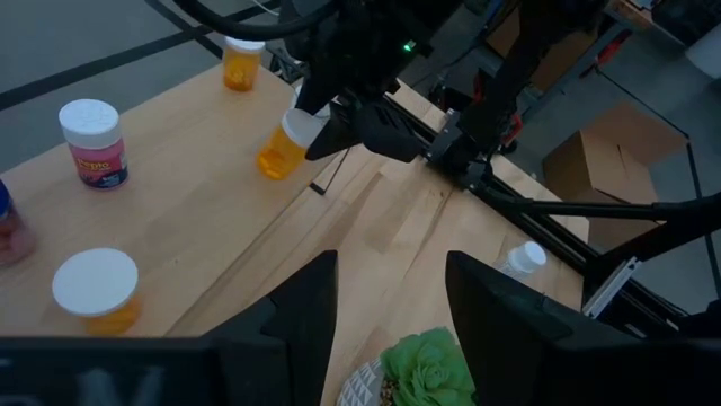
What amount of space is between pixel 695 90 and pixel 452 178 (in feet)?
21.206

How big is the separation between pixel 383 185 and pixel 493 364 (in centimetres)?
61.0

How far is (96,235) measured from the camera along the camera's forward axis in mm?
306

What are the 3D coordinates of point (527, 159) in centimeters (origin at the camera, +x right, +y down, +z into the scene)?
(115.3, -32.9, 254.3)

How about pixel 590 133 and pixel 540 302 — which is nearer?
pixel 540 302

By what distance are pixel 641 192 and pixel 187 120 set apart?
265.4 cm

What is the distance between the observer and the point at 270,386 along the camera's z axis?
0.051 meters

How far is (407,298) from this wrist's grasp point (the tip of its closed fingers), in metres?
0.479

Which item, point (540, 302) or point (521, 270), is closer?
point (540, 302)

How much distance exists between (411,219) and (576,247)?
393mm

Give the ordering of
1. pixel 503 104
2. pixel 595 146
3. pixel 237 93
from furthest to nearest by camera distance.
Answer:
pixel 595 146 > pixel 503 104 > pixel 237 93

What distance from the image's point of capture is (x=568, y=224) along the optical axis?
32.65 inches

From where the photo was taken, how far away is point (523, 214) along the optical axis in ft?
2.514

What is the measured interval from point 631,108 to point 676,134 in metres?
0.338

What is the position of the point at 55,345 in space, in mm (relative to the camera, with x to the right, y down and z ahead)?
(-30, 13, 35)

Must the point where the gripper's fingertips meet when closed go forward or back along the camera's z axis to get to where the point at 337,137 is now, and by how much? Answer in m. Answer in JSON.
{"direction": "forward", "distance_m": 0.210}

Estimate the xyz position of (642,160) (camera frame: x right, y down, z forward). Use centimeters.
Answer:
(191.4, -31.4, 246.9)

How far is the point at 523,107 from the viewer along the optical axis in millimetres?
2319

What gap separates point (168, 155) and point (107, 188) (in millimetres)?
66

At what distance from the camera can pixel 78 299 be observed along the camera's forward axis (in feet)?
0.725

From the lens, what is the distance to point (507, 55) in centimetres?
53.5

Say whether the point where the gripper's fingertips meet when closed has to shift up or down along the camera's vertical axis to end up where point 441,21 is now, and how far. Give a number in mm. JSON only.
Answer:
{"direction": "up", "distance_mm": 158}

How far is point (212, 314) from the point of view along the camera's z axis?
447mm

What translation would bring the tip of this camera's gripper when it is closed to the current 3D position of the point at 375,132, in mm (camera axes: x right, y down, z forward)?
(-1, -71, 149)

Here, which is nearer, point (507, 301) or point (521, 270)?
point (507, 301)

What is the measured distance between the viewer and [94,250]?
239mm

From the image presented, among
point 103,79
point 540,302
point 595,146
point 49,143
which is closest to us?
point 540,302
